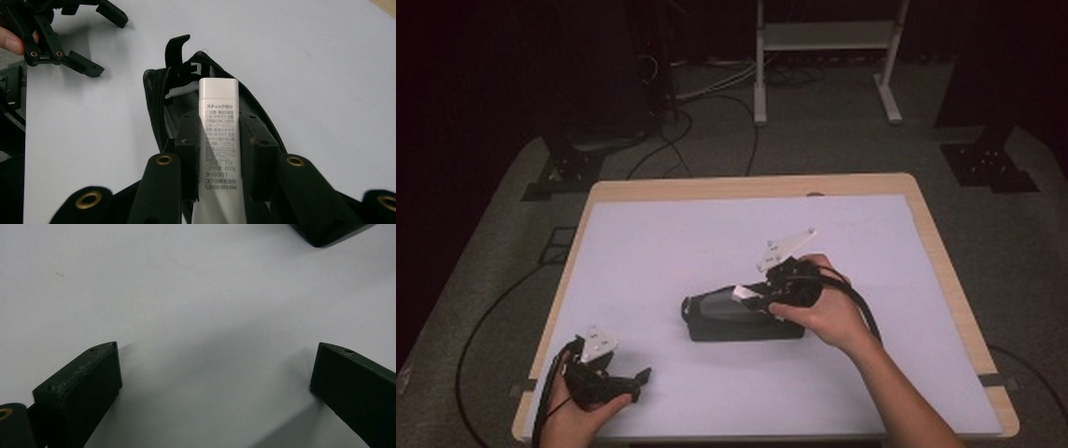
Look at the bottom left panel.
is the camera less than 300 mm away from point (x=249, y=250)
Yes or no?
Yes.
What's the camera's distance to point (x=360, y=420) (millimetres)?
61 mm.
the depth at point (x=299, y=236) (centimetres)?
14.6 cm.
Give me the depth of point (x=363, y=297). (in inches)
4.7 in.
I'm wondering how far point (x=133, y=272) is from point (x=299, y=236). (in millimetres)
120 mm.
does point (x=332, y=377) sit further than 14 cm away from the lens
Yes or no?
No.
